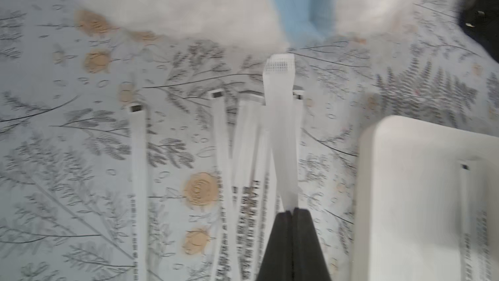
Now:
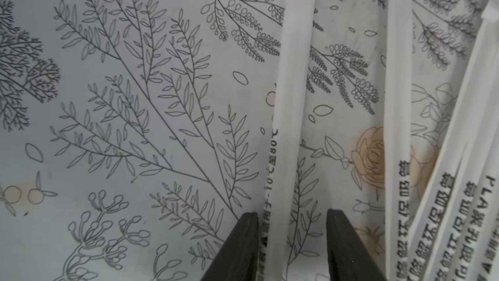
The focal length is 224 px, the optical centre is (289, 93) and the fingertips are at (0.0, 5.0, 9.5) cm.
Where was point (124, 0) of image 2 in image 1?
[33, 151]
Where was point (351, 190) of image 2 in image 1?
[186, 211]
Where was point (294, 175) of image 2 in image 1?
[147, 214]
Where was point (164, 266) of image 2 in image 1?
out of view
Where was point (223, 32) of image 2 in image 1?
[98, 151]
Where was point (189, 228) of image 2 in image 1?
[91, 266]
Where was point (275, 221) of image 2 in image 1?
[140, 242]
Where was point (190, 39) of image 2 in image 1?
[78, 160]
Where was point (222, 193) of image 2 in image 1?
[109, 238]
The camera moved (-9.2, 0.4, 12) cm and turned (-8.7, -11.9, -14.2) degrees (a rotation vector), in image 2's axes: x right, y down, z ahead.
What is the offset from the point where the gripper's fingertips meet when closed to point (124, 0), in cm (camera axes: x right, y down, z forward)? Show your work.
Same point in image 1: (33, 151)
Lens distortion: small, but non-square pixels can throw off triangulation
Estimated depth ≈ 9.7 cm
Right of the camera ≈ -7.1 cm
Down from the camera ≈ -3.8 cm
Offset = (right, down, depth) − fingertips = (-7.1, -3.8, 9.7) − (0.0, 5.0, 9.5) = (-7.1, -8.8, 0.2) cm
Would the fingertips close on that exact spot? no
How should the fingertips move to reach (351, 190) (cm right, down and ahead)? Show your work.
Same point in image 1: (186, 211)
Lens distortion: small
Corrected for the turn = (186, 211) rotated by (8.7, 11.9, 14.2) degrees = (224, 144)
Parallax in x = 224 − 351 = -127 px
Pixels from centre = 224 − 289 = -65 px
Depth = (focal length × move right − pixels from centre × move ahead) / parallax = (224 × (-9.2) − (-65) × 12) / (-127) = (-2060.8 − (-780)) / (-127) = -1280.8 / (-127) = 10.1 cm
Right of the camera ≈ 2.8 cm
Down from the camera ≈ 4.1 cm
Offset = (right, down, depth) − fingertips = (2.8, 4.1, 10.1) − (0.0, 5.0, 9.5) = (2.8, -0.9, 0.6) cm
Would the fingertips close on that exact spot? maybe
